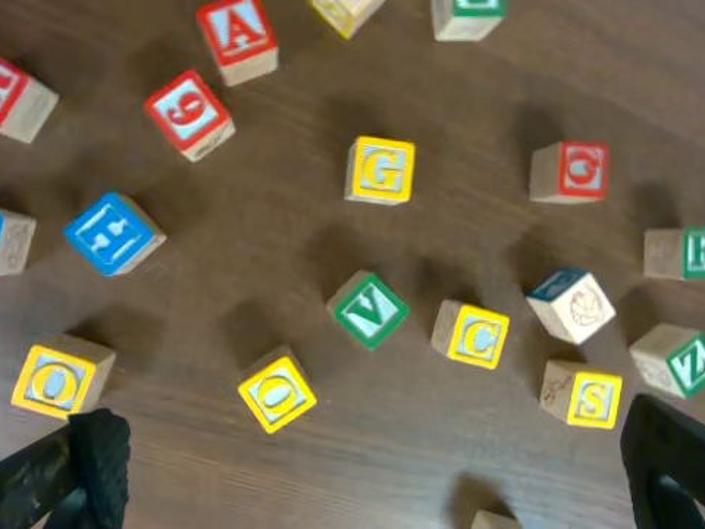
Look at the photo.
1. Tell me whether the surface at x=49, y=366 is closer to the camera than the surface at x=586, y=378.
Options: Yes | No
Yes
2. Can you measure the surface at x=275, y=494 to the surface at x=595, y=296?
Options: 14 cm | 9 cm | 34 cm | 22 cm
22 cm
3. Next, the distance between the surface at x=222, y=116 and the surface at x=619, y=24.
Options: 38 cm | 26 cm
26 cm
4. Which has the lower depth value, the surface at x=619, y=24 or the surface at x=222, y=116?
Options: the surface at x=619, y=24 | the surface at x=222, y=116
the surface at x=222, y=116
5. Please report the distance between the lens and the surface at x=595, y=296.
Options: 27 cm | 42 cm
27 cm
6. How much is the distance from the surface at x=614, y=62 to the surface at x=49, y=366?
Options: 37 cm | 25 cm
37 cm
7. distance camera the surface at x=275, y=494
Options: 16 cm | 28 cm
28 cm
